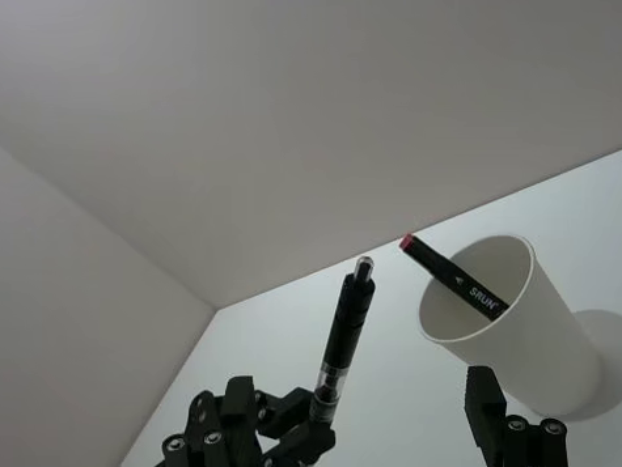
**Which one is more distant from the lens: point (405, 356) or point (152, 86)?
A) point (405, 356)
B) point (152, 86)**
B

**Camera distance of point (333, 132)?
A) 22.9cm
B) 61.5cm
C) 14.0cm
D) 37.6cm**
B

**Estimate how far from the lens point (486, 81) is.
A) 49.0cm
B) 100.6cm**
A

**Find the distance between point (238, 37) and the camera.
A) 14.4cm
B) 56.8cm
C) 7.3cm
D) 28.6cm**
B

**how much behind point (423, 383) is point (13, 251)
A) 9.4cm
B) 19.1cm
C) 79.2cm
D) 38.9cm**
D

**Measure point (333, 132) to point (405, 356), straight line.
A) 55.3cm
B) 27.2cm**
B

